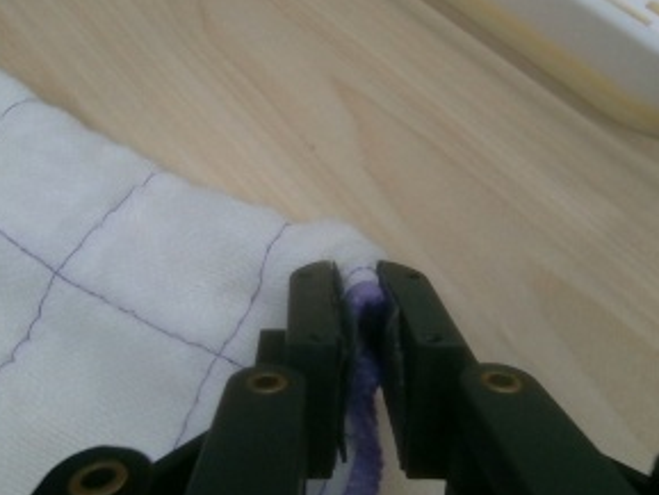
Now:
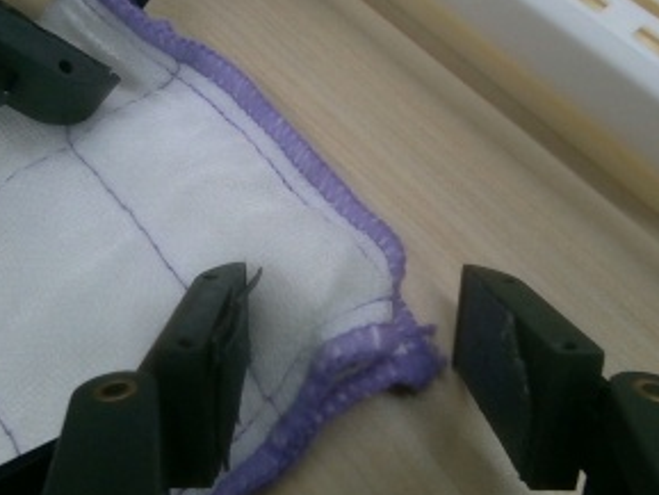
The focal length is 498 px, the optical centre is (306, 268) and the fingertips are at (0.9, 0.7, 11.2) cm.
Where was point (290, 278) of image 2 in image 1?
[322, 121]
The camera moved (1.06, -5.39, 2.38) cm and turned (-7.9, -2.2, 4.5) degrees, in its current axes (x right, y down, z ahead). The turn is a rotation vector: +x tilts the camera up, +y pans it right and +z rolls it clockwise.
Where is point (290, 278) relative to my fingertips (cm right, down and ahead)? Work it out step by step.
Same point in image 1: (322, 121)
Lens distortion: small
With the camera's turn undone = (322, 121) rotated by (7.9, 2.2, -4.5) degrees = (328, 41)
Disparity in y = 41 - 278 = -237 px
Pixels from centre = 41 - 268 = -227 px
Depth = (focal length * move down - pixels from centre * move ahead) / disparity = (498 * (-5.39) - (-227) * 2.38) / (-237) = (-2684.22 - (-540.26)) / (-237) = -2143.96 / (-237) = 9.0 cm
Right of the camera = (x - centre x) * depth / focal length = (290 - 306) * 9.0 / 498 = -0.3 cm
Down from the camera = (y - centre y) * depth / focal length = (278 - 268) * 9.0 / 498 = 0.2 cm
Offset = (right, down, depth) - fingertips = (-0.3, 0.2, 9.0) - (0.9, 0.7, 11.2) = (-1.2, -0.5, -2.2) cm
Would closing now pinch that exact spot? maybe
